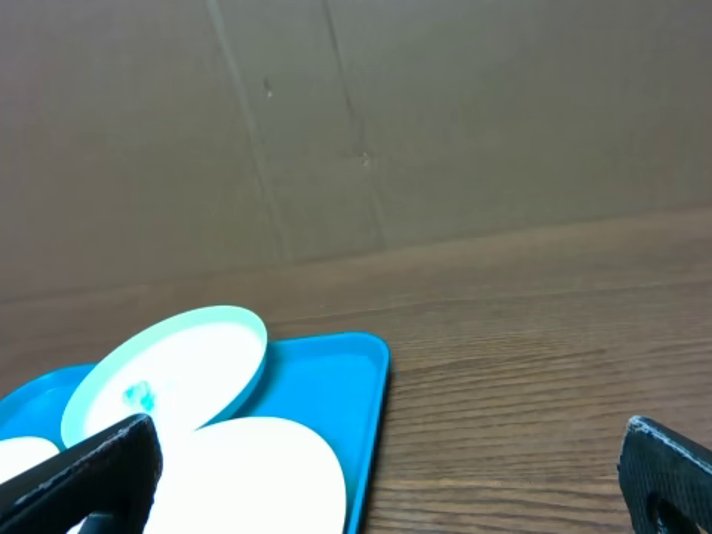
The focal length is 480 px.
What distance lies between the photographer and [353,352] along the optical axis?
44.2cm

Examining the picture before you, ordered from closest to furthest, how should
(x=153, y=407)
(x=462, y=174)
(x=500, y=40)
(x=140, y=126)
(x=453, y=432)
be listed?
(x=453, y=432) < (x=153, y=407) < (x=500, y=40) < (x=462, y=174) < (x=140, y=126)

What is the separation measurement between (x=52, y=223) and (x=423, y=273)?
599 millimetres

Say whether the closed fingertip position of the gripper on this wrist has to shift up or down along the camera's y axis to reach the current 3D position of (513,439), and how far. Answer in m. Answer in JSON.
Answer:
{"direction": "down", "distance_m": 0.081}

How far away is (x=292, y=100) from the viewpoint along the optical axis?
23.40 inches

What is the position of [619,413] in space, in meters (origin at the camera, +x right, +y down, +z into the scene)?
(0.176, 0.098, 0.310)

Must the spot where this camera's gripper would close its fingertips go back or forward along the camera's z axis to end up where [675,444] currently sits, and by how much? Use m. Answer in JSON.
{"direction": "back", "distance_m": 0.020}

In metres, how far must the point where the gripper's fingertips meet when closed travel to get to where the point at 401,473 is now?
0.246

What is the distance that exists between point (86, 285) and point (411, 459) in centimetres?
70.0

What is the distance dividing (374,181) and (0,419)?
18.69 inches

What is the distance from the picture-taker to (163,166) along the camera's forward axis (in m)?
0.684

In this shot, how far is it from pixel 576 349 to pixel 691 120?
0.313 meters

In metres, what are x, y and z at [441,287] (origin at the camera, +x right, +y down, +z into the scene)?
(0.095, 0.022, 0.526)

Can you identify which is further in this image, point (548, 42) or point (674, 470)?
point (548, 42)

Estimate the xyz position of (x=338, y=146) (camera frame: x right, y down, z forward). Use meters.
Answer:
(-0.020, -0.152, 0.607)

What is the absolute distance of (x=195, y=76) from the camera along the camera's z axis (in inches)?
24.12

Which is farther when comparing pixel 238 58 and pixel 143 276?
pixel 143 276

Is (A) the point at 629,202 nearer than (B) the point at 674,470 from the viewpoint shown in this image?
No

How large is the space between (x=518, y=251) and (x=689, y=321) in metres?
0.207

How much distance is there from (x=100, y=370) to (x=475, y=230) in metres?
0.449

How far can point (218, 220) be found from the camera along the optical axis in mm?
701

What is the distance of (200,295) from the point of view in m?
0.682

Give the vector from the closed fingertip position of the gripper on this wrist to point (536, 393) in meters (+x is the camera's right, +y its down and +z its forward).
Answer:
(0.127, 0.059, 0.252)

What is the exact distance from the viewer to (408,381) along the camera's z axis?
0.398 metres

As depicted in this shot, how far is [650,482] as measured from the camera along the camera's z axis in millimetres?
81

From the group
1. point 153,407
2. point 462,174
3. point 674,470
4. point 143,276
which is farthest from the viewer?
point 143,276

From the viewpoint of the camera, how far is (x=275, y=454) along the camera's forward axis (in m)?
0.348
